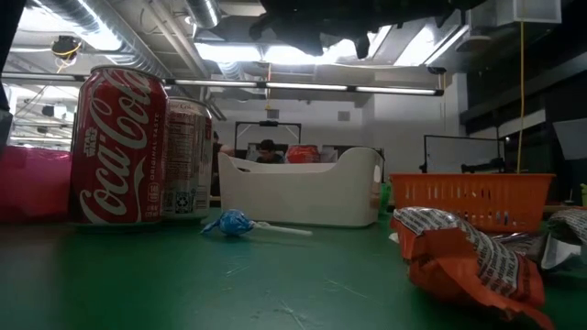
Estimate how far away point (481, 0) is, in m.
0.485
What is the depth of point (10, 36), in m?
0.403
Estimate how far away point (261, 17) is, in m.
0.508
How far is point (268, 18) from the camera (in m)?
0.466
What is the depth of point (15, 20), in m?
0.404
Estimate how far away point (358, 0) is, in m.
0.452
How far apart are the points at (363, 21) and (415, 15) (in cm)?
8.5
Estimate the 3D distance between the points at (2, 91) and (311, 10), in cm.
42.1
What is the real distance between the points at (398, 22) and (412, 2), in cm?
3.5
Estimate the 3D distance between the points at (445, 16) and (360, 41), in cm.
14.3
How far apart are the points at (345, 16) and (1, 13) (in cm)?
47.0
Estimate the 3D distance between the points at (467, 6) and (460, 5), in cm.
1.1
